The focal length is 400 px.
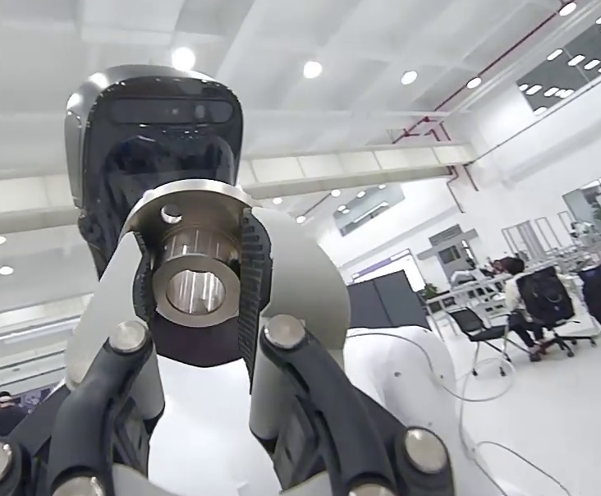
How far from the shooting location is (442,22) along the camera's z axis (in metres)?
4.72

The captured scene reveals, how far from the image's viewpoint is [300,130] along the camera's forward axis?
5.64 m

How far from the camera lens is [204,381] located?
291 millimetres

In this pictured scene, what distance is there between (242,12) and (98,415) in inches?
161.99

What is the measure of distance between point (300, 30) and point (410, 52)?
163.3cm

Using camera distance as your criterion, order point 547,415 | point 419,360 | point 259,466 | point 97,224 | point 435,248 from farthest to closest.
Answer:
point 435,248
point 547,415
point 419,360
point 97,224
point 259,466

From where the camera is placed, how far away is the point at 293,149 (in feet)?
19.64

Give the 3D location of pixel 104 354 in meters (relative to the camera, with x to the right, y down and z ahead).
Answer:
(-0.042, 0.023, 0.078)

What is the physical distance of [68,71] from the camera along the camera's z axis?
10.798 feet

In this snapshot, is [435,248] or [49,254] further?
[435,248]

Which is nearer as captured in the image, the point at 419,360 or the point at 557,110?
the point at 419,360

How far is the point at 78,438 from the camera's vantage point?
6.2cm

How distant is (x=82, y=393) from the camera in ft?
0.23

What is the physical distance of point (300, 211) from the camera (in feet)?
21.20

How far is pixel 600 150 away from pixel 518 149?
1071 mm

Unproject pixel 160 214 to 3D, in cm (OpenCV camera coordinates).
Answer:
(-4.9, -1.1, 12.8)

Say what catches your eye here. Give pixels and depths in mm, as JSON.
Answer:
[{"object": "round metal flange hub", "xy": [192, 282], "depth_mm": 134}]

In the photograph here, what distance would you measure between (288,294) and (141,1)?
152.57 inches
